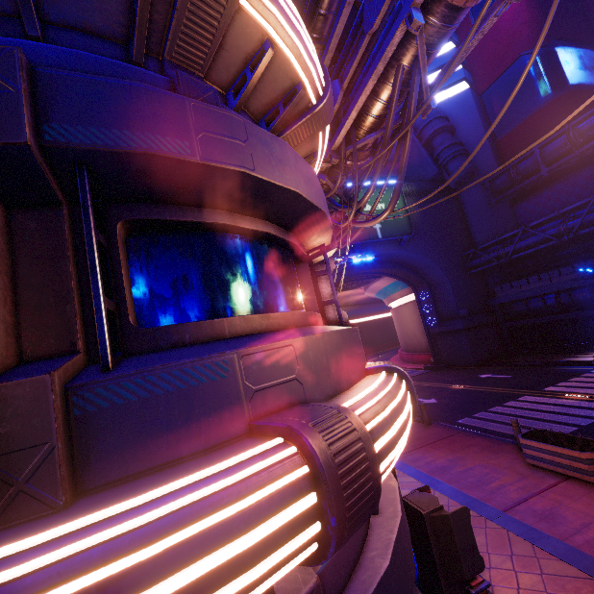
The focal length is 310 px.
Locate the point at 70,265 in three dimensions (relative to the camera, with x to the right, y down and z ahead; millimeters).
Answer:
(-1789, -246, 2442)

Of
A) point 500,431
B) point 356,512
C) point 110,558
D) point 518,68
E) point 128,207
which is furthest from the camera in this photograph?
point 518,68

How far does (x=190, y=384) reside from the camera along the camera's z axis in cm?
221

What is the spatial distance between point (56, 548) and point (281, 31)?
15.5 ft

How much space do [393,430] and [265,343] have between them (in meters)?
1.32

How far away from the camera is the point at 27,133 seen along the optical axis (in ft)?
6.72

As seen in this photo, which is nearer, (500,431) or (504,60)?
(500,431)

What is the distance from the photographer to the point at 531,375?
21.1 meters

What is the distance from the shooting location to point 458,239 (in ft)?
103

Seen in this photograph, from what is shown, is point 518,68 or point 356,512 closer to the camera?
point 356,512

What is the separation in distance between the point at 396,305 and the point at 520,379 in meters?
22.7

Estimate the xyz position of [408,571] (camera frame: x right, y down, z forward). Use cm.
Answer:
(127, 312, 346)

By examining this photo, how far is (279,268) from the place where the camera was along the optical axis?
13.9ft

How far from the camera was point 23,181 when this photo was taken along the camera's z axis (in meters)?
2.25

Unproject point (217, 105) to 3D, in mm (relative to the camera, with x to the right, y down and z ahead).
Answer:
(-820, -1981, 3198)

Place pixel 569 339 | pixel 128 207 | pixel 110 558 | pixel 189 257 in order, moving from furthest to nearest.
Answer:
1. pixel 569 339
2. pixel 189 257
3. pixel 128 207
4. pixel 110 558

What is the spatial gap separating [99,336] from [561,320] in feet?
106

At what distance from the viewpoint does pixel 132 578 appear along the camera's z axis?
4.25ft

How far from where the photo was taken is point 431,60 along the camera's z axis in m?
7.06

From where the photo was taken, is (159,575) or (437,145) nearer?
(159,575)

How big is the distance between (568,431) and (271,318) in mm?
14521

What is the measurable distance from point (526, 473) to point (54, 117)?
13.1 meters

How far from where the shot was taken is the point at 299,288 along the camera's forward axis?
192 inches
